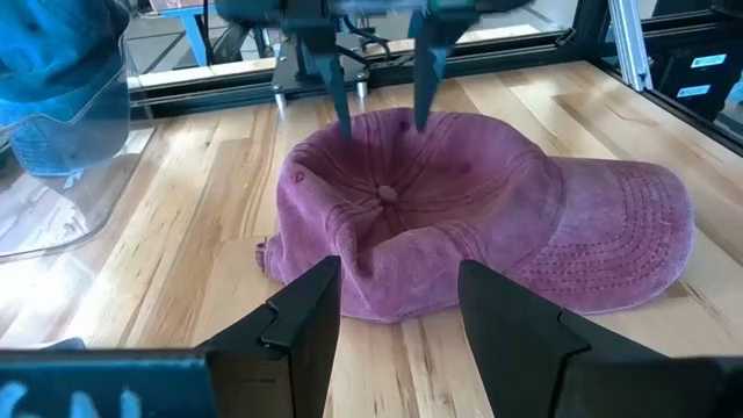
> Q: how far are the fingertips from the maroon cap in centimetres?
10.8 centimetres
